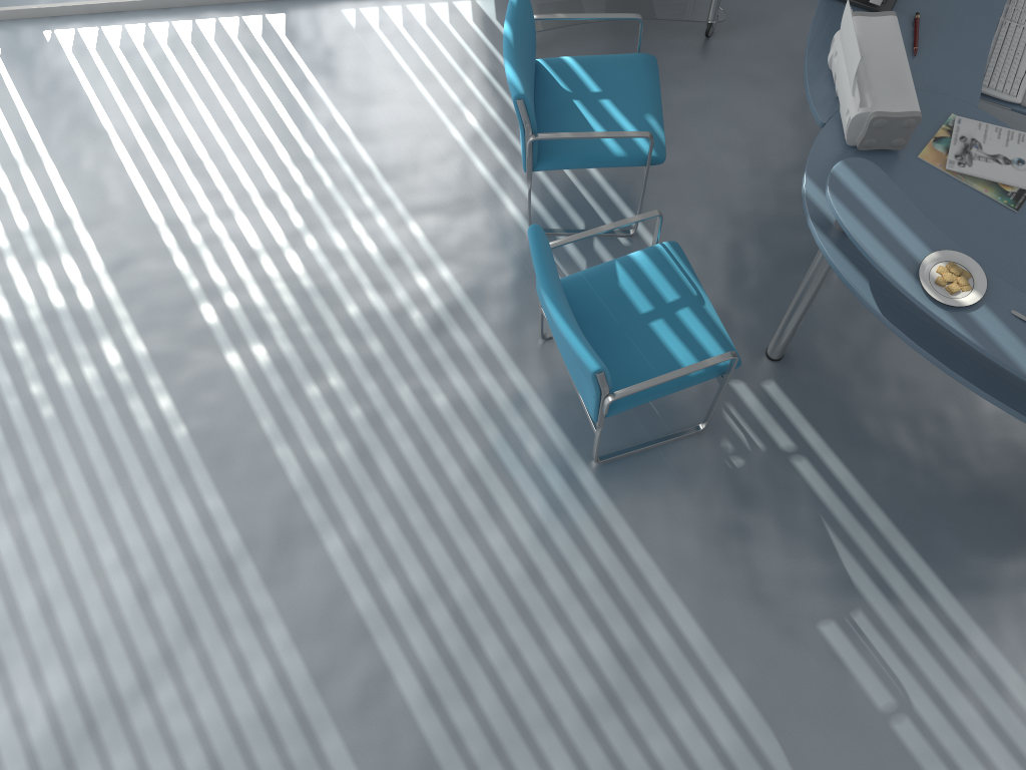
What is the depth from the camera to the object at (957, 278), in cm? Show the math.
Edge pixels: (919, 278), (986, 278)
True size across the line of sight ≈ 16.3 cm
Size in pixels = 986 − 919 = 67 px
Focal length ≈ 890 px
Distance from the camera = focal length × true size / size in pixels = 890 × 16.3 / 67 = 216.5 cm
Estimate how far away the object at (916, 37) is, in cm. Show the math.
Edge pixels: (917, 12), (914, 55)
True size across the line of sight ≈ 13.0 cm
Size in pixels = √((917 − 914)² + (55 − 12)²) = 43 px
Distance from the camera = focal length × true size / size in pixels = 890 × 13.0 / 43 = 269.1 cm
